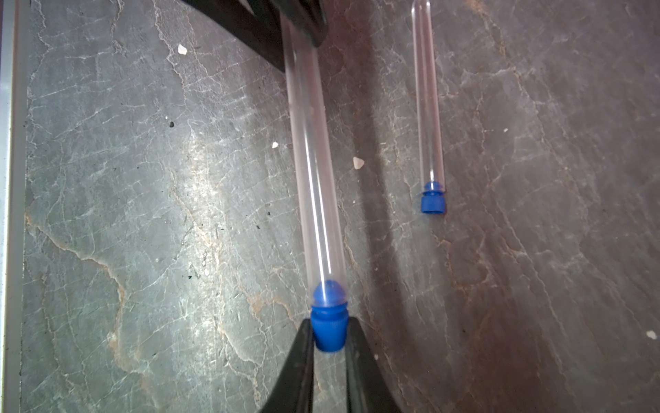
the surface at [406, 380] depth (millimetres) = 155
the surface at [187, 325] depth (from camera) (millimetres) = 153
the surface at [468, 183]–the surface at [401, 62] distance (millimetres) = 104
